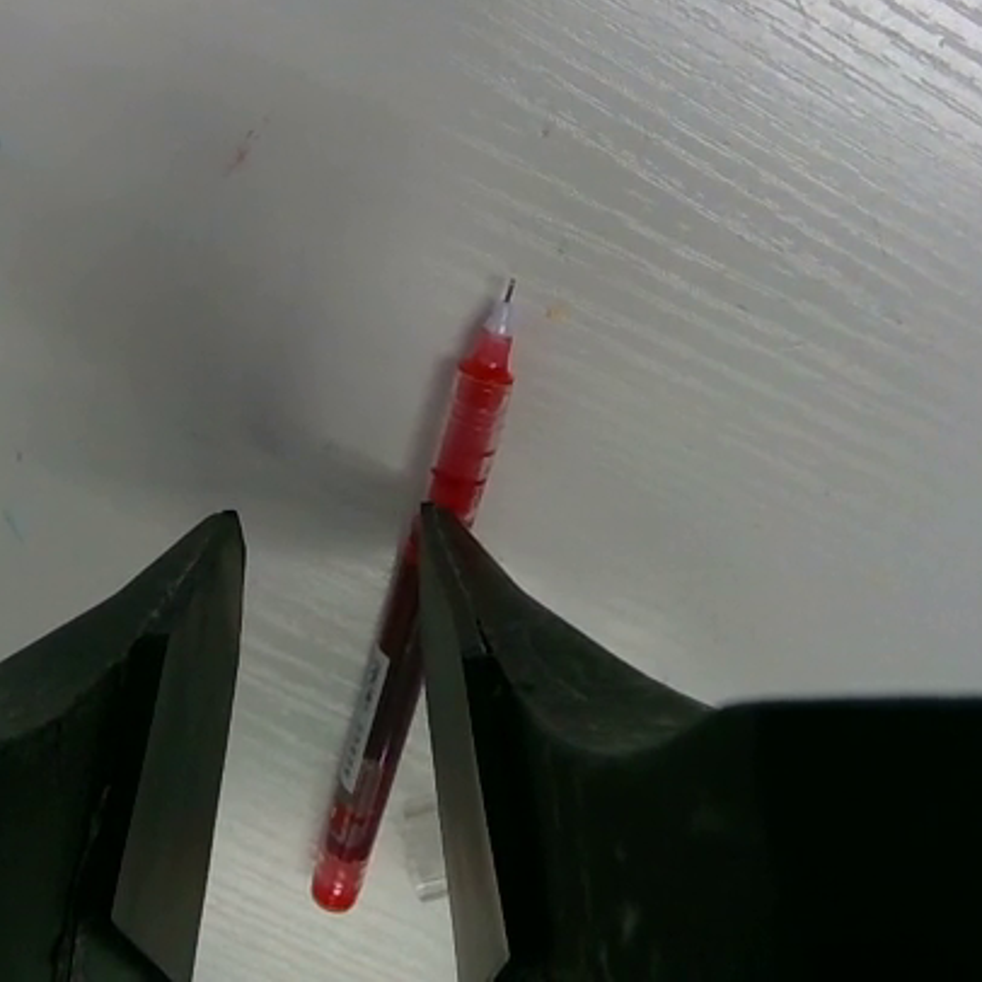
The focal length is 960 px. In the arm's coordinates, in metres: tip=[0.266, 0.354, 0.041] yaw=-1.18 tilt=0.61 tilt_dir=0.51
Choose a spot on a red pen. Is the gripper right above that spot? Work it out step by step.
Red pen: pixel (393, 678)
Where the gripper would land: (337, 505)
Offset right in the picture ≈ 0.009 m
Offset up in the picture ≈ -0.032 m
Picture right, in the arm's axes = (cos(yaw), sin(yaw)) = (cos(-1.18), sin(-1.18)) = (0.381, -0.925)
Picture up, in the arm's axes = (-sin(yaw), cos(yaw)) = (0.925, 0.381)
Move = offset right × picture right + offset up × picture up = 0.009 × (0.381, -0.925) + (-0.032) × (0.925, 0.381) = (-0.026, -0.021) m
Target = tip + move = (0.266, 0.354) + (-0.026, -0.021) = (0.240, 0.333) m
Length of the move = √((-0.026)² + (-0.021)²) = 0.033 m
Lined up (within 0.02 m)? 0.033 ≥ 0.02, so no
